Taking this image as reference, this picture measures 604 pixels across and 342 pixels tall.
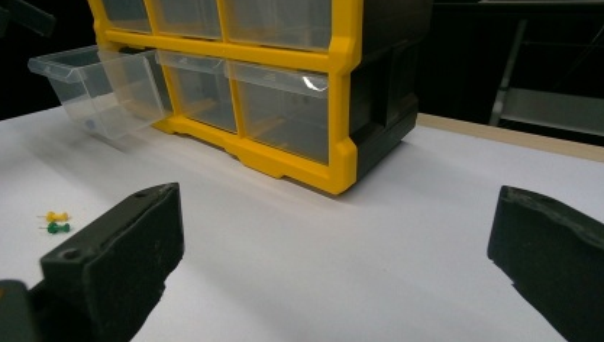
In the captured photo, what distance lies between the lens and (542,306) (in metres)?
0.08

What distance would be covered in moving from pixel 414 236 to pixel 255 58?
7.55 inches

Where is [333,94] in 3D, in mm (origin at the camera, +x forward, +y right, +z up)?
(228, 23, 55)

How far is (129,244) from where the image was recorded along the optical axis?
0.215ft

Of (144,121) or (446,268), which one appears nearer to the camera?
(446,268)

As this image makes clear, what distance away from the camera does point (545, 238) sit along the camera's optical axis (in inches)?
3.03

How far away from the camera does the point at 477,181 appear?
0.29 m

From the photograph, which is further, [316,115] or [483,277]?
[316,115]

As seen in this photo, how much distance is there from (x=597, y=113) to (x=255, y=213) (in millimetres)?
1604

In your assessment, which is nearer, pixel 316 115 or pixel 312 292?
pixel 312 292

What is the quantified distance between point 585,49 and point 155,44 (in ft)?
5.38

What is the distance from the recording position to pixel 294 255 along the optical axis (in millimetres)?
224

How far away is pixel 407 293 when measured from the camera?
19.3cm

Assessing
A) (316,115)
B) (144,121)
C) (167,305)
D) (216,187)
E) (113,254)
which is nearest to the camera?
(113,254)

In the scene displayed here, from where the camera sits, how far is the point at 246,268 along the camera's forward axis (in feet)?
0.71

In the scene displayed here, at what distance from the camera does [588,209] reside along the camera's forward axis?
9.89 inches

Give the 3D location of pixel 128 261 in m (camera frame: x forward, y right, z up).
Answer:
(0.065, -0.036, -0.019)

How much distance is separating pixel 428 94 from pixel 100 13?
1.34m

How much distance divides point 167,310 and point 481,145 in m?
0.34

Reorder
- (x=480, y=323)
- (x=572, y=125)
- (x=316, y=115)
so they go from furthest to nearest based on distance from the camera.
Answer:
(x=572, y=125) > (x=316, y=115) > (x=480, y=323)

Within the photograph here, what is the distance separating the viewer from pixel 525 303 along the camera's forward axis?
0.603ft

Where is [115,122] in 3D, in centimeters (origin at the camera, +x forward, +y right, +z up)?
(35.0, -20.8, 5.4)

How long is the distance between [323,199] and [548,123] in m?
1.51
